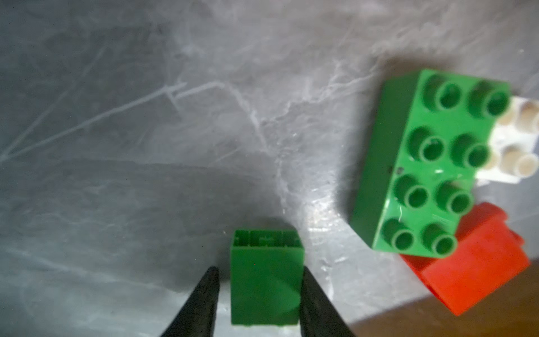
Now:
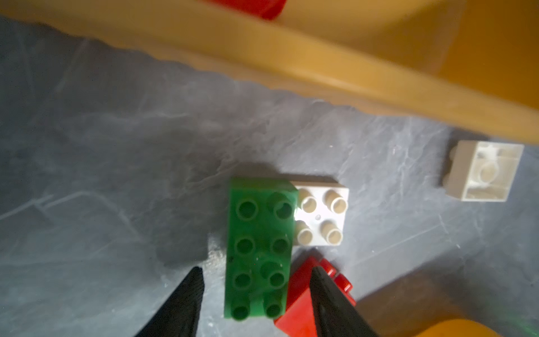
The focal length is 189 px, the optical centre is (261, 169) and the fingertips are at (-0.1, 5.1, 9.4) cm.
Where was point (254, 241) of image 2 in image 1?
[446, 143]
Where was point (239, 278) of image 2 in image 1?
[415, 194]
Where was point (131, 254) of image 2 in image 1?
[254, 168]
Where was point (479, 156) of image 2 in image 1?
out of view
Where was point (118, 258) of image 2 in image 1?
[240, 171]
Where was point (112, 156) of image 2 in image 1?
[255, 39]
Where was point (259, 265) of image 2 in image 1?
[438, 182]
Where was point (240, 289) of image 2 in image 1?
[412, 209]
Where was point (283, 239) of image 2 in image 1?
[485, 147]
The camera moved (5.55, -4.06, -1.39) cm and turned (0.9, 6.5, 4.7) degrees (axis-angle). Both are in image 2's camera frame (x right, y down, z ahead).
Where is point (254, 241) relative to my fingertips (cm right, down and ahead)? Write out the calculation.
Match in image 1: (446, 143)
Lens distortion: small
Without the rotation = (446, 143) rotated by (-0.9, -6.5, -4.7) degrees = (405, 136)
Parallax in x = 405 - 254 = 151 px
Pixels from centre = 405 - 261 = 144 px
Depth = (focal length * move right - pixels from centre * move ahead) / parallax = (189 * 5.55 - 144 * (-1.39)) / 151 = (1048.95 - (-200.16)) / 151 = 1249.11 / 151 = 8.3 cm
Right of the camera: about -0.3 cm
Down from the camera: about 2.9 cm
From the fingertips = (right, down, depth) - fingertips = (-0.3, 2.9, 8.3) - (-0.1, 5.1, 9.4) = (-0.2, -2.2, -1.1) cm
Between the fingers? no
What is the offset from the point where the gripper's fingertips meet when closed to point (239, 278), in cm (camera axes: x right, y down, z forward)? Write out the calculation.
Match in image 1: (415, 194)
Lens distortion: small
Without the rotation = (415, 194) rotated by (-0.9, -6.5, -4.7) degrees = (384, 184)
Parallax in x = 384 - 239 = 145 px
Pixels from centre = 384 - 261 = 123 px
Depth = (focal length * move right - pixels from centre * move ahead) / parallax = (189 * 5.55 - 123 * (-1.39)) / 145 = (1048.95 - (-170.97)) / 145 = 1219.92 / 145 = 8.4 cm
Right of the camera: about -1.0 cm
Down from the camera: about 4.6 cm
From the fingertips = (right, down, depth) - fingertips = (-1.0, 4.6, 8.4) - (-0.1, 5.1, 9.4) = (-0.9, -0.5, -1.0) cm
Between the fingers? yes
